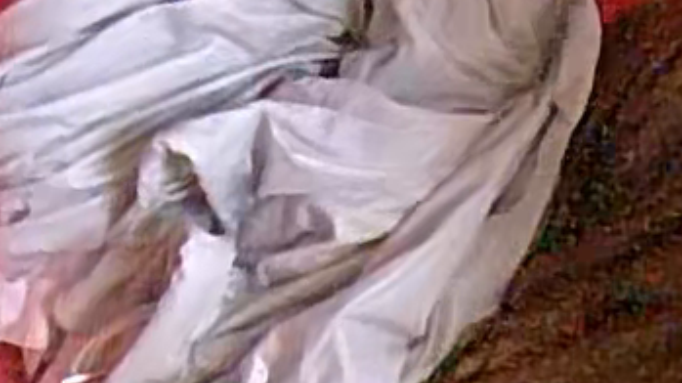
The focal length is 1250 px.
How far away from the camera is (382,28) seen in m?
0.446

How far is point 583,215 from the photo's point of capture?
0.446 meters

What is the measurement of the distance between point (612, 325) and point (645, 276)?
20 mm

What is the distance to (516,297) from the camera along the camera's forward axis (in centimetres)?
44.1

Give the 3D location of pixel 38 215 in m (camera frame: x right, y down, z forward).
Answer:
(-0.107, 0.009, 0.437)

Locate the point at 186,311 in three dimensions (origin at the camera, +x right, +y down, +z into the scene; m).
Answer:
(-0.053, 0.041, 0.426)

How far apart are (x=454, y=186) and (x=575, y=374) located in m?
0.077

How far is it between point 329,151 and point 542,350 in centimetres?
10.1

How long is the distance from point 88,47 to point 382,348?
0.463 feet

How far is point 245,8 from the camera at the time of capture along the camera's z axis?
0.431 metres

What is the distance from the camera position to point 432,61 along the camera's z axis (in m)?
0.429

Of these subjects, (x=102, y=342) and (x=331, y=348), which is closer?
(x=331, y=348)

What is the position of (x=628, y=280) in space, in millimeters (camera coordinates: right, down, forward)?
(98, 30, 441)

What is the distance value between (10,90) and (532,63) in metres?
0.183

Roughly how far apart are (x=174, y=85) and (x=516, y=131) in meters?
0.119

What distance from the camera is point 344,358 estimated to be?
411 millimetres

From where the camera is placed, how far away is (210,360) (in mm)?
447

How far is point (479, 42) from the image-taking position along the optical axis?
436mm

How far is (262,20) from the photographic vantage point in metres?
0.438
